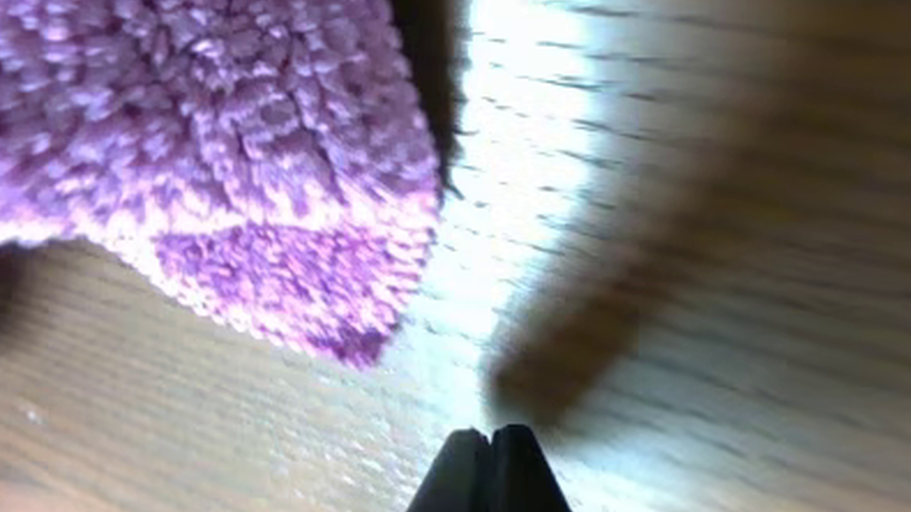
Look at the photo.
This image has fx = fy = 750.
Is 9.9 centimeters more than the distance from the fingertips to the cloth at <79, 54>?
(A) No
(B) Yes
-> (B)
